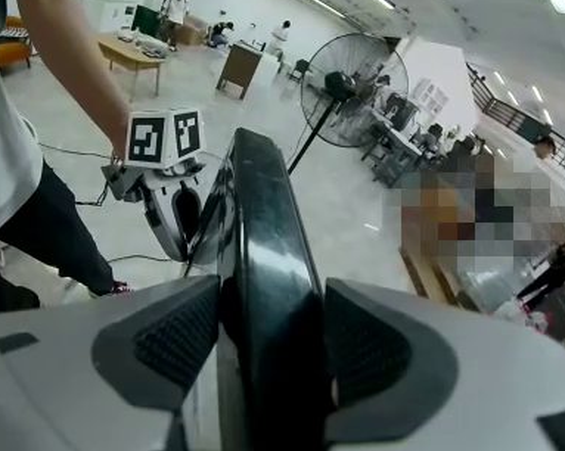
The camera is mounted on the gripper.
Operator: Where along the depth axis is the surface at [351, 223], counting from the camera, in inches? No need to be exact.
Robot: 92
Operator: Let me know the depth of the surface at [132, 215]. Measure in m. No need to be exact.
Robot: 1.23
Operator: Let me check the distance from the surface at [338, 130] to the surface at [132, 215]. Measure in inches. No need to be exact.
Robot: 58
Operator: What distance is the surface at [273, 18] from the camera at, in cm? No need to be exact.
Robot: 405
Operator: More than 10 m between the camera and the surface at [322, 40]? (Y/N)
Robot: N.
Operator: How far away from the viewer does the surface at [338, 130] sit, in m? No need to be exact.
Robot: 1.40
